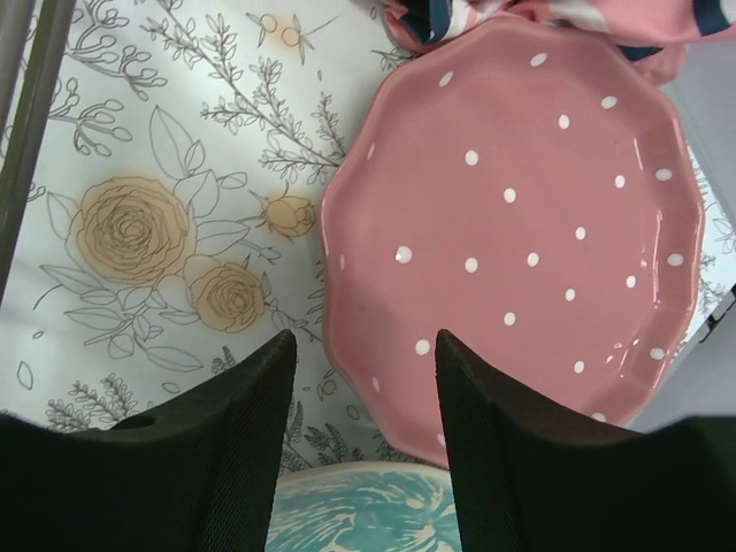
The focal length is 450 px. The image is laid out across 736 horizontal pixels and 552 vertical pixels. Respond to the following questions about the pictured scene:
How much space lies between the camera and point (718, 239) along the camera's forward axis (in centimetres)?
26.2

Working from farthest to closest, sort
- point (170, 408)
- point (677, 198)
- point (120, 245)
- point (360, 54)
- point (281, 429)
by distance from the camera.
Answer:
1. point (677, 198)
2. point (360, 54)
3. point (120, 245)
4. point (281, 429)
5. point (170, 408)

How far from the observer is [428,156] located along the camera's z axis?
0.18 m

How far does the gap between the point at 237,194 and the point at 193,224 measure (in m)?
0.02

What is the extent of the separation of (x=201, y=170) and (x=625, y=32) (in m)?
0.17

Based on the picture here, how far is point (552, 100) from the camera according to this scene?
19.9 cm

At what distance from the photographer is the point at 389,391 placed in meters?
0.19

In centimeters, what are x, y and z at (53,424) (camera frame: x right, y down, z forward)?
(-11.2, 5.1, 15.9)

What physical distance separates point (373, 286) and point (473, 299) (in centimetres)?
4.8

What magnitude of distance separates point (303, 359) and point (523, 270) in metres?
0.11

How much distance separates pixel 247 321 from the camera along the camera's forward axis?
0.581 feet

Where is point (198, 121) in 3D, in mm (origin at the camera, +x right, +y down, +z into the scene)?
(-62, -58, 163)

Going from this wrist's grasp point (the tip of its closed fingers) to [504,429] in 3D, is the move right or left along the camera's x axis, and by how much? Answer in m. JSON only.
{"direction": "right", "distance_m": 0.023}

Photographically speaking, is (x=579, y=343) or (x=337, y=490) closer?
(x=337, y=490)

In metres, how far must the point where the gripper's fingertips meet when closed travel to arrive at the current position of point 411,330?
0.05

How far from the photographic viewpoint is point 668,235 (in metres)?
0.23

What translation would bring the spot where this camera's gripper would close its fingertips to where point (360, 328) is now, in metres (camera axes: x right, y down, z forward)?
(-0.002, 0.000, 0.033)

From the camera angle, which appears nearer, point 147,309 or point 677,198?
point 147,309

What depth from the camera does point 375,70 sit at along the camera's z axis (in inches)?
7.16

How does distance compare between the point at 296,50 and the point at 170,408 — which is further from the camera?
the point at 296,50

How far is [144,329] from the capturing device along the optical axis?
0.17 meters

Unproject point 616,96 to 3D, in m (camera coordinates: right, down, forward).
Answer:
(0.114, -0.085, 0.205)

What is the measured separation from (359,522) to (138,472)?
0.16 metres

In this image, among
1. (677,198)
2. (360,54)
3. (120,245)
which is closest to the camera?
(120,245)

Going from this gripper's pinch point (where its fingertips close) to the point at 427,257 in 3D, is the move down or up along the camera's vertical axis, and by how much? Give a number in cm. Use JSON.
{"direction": "up", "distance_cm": 2.9}

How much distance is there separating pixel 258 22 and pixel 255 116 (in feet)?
0.11

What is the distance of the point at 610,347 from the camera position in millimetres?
228
